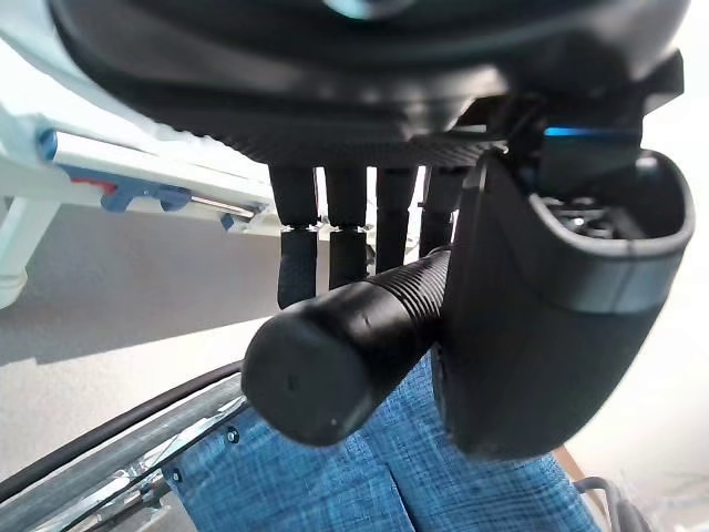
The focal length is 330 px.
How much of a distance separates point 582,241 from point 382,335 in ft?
0.123

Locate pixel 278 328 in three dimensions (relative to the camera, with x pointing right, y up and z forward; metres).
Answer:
(-0.018, -0.010, 0.065)

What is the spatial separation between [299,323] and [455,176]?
9.8cm

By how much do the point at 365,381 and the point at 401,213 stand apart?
0.088 meters

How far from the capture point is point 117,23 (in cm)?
3.8

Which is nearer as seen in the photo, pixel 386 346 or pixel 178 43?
pixel 178 43

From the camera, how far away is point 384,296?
3.01 inches

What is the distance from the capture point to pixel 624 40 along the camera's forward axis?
3.6 centimetres

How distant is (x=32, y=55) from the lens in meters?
0.127

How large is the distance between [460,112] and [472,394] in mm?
51

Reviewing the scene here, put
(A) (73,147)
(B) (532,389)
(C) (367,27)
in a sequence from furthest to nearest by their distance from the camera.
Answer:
(A) (73,147) → (B) (532,389) → (C) (367,27)

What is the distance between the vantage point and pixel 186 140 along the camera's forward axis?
0.659ft

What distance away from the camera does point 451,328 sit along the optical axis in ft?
0.226

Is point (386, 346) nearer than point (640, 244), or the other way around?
point (640, 244)

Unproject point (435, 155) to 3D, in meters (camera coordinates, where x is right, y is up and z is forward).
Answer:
(0.015, 0.029, 0.080)

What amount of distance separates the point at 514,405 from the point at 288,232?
0.342ft

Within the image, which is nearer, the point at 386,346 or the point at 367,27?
the point at 367,27

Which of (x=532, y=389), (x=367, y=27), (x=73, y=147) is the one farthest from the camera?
(x=73, y=147)

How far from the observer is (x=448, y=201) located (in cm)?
14.2

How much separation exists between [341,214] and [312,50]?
0.086 metres

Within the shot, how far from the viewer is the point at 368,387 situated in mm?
61

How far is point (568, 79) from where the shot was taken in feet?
0.136

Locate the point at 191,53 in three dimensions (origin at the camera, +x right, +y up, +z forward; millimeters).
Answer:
(-22, 27, 40)
